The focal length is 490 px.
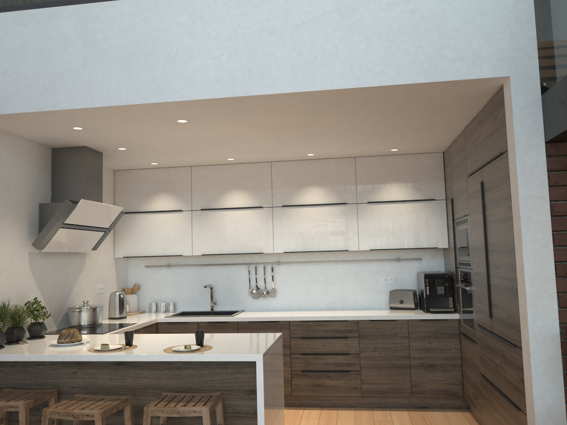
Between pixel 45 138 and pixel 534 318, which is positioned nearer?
pixel 534 318

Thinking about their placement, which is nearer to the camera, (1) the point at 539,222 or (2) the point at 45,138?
(1) the point at 539,222

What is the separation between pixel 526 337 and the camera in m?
2.70

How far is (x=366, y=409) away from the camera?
176 inches

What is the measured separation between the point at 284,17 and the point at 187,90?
2.45ft

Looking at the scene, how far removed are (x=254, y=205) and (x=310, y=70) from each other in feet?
7.52

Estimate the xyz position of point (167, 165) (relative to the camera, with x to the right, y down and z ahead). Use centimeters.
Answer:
(-122, -49, 515)

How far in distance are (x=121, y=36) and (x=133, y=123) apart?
63cm

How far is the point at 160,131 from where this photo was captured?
12.4ft

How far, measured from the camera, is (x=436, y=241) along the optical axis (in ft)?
15.7

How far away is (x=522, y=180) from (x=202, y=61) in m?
2.02

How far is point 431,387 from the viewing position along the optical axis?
4427 millimetres

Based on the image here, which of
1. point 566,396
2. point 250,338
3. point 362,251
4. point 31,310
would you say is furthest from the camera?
point 362,251

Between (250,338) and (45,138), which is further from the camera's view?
(45,138)

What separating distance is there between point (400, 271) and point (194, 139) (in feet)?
8.30

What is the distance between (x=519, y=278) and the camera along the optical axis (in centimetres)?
279

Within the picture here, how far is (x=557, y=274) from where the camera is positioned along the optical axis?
267 centimetres

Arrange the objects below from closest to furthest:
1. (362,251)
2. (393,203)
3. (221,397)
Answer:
(221,397) < (393,203) < (362,251)

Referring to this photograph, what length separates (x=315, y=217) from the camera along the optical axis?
4973 millimetres

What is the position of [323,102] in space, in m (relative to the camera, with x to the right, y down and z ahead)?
(0.26, -0.71, 3.17)

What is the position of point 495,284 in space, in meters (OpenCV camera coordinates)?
(1.41, 0.48, 3.26)

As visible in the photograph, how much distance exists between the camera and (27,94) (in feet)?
10.6

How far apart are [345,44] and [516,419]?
97.2 inches
